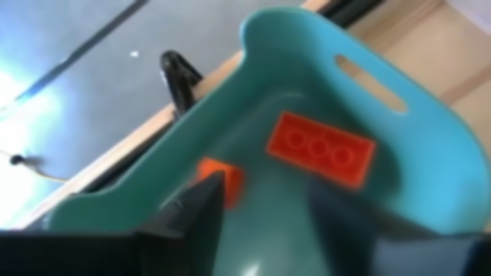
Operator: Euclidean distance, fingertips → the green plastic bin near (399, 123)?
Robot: About 8.9 cm
